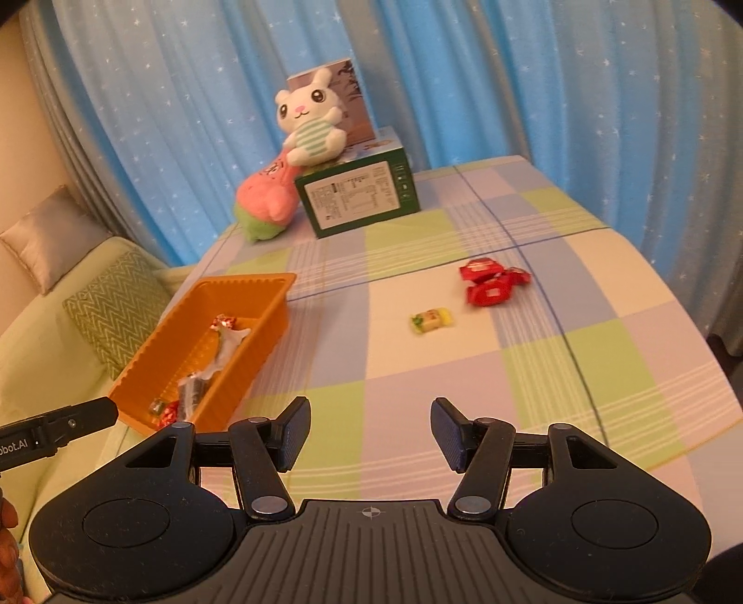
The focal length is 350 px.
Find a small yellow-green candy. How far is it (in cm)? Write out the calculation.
Position in the image: (431, 320)
Endpoints: (411, 326), (451, 314)
Span in the image = sqrt((451 - 411)**2 + (326 - 314)**2) = 42 px
True span ~ 4.9 cm
Distance = focal length * true span / span in the image = 350 * 4.9 / 42 = 40.8 cm
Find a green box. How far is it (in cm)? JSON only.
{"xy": [358, 194], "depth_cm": 59.3}
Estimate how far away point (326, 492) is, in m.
0.285
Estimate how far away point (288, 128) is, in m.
0.568
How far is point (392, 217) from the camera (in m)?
0.621
